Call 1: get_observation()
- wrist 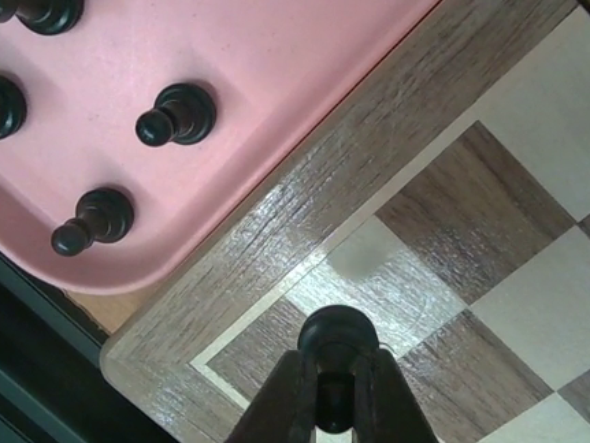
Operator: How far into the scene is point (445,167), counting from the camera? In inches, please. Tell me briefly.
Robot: Close to 4.3 inches.
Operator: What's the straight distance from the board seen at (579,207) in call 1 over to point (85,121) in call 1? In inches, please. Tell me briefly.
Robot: The distance is about 4.9 inches.
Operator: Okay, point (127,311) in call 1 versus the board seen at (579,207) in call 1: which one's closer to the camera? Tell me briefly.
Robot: The nearer one is the board seen at (579,207) in call 1.
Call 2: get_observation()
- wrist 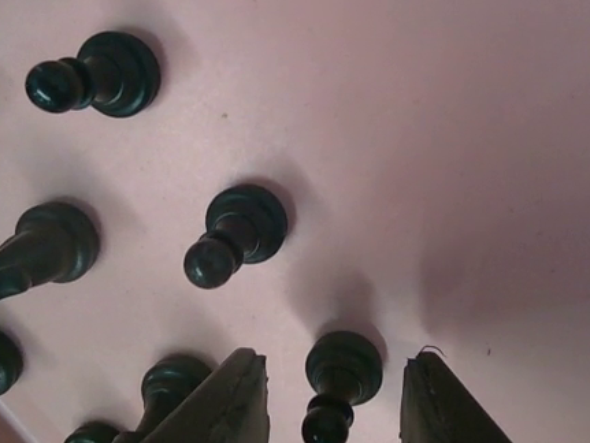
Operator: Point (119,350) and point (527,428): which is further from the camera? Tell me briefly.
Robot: I'd go with point (119,350).
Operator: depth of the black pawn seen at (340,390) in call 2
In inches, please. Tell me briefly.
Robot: Around 4.0 inches.
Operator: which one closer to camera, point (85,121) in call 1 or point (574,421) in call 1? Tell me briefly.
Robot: Point (574,421) in call 1 is closer.
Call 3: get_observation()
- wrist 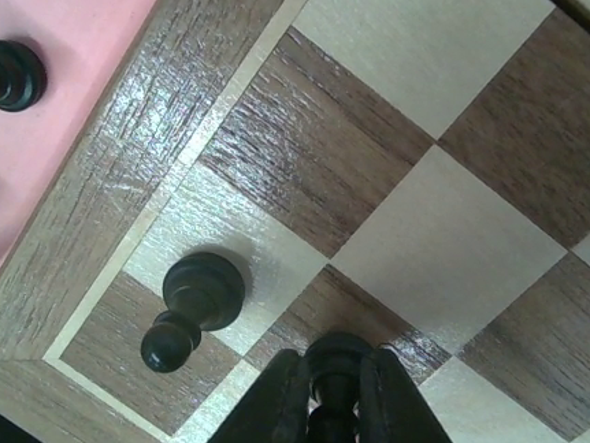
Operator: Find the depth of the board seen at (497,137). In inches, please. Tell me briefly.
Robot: It's roughly 3.4 inches from the lens.
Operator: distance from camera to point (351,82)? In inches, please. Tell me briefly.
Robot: The camera is 3.4 inches from point (351,82).
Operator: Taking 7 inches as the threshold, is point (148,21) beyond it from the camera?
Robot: no
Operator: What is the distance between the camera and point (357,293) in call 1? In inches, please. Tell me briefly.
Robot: It's roughly 4.9 inches from the lens.
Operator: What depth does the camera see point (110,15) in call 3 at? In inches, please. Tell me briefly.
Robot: 4.5 inches.
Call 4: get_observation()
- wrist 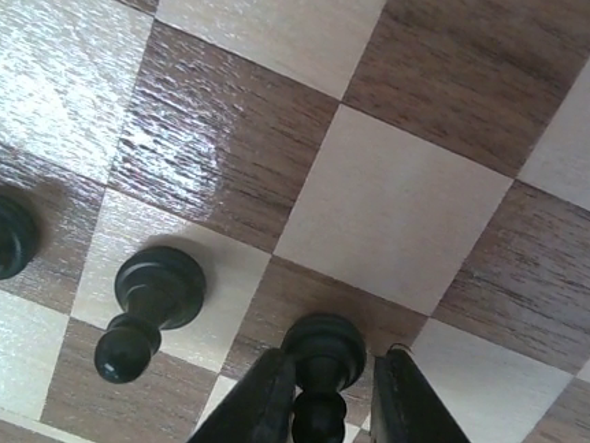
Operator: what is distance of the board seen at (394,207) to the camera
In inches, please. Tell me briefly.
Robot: The camera is 3.5 inches from the board seen at (394,207).
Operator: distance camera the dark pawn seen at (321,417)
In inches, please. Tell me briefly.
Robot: Approximately 3.2 inches.
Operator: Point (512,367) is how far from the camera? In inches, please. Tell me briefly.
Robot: Its depth is about 3.9 inches.
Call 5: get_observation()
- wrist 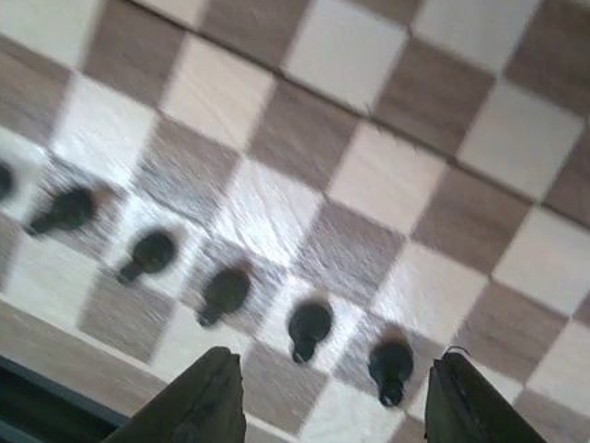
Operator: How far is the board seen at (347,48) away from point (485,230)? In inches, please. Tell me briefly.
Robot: Estimated: 2.9 inches.
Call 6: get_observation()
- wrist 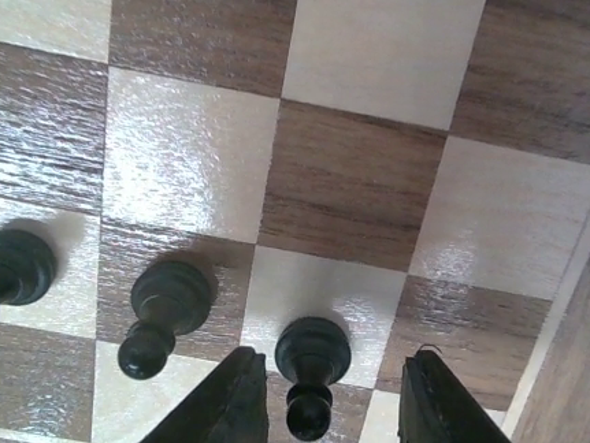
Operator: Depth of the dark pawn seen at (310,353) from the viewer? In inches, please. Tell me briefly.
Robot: Estimated at 4.3 inches.
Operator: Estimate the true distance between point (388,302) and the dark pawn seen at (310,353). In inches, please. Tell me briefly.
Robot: ~0.7 inches
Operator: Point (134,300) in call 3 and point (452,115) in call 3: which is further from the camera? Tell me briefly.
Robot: Looks like point (134,300) in call 3.
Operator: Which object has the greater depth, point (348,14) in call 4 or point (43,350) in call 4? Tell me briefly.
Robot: Probably point (43,350) in call 4.
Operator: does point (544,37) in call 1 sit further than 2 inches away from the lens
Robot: yes
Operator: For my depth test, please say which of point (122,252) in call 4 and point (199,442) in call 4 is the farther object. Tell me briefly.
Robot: Point (122,252) in call 4 sits farther back.
